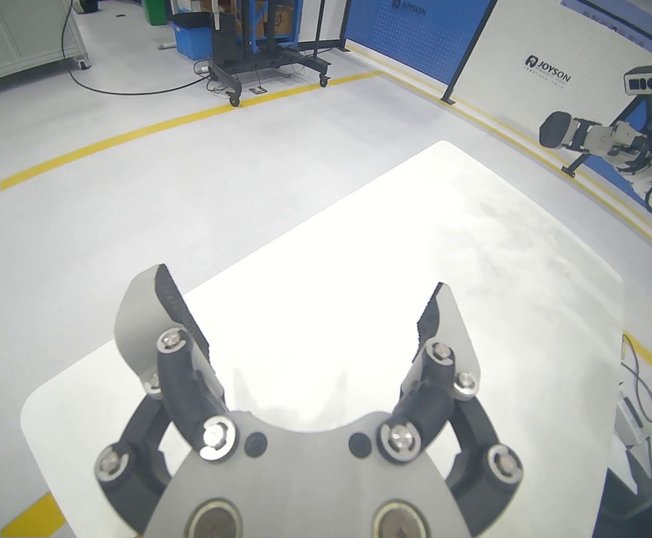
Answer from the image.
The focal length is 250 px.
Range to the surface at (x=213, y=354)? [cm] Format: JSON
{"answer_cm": 28.0}

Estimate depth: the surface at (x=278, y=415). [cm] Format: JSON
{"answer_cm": 25.8}

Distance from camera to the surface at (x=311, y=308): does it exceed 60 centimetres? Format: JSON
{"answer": false}

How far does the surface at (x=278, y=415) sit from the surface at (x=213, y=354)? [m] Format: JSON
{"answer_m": 0.099}

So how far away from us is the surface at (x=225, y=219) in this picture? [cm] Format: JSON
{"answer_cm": 119.5}

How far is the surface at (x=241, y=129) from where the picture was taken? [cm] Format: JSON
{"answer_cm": 163.7}

